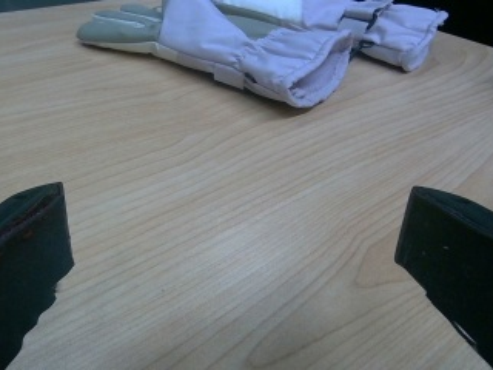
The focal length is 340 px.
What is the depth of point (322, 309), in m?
0.134
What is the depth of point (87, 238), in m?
0.155
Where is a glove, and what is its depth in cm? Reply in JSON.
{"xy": [279, 62], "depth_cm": 23.9}
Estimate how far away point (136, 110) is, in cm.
24.3
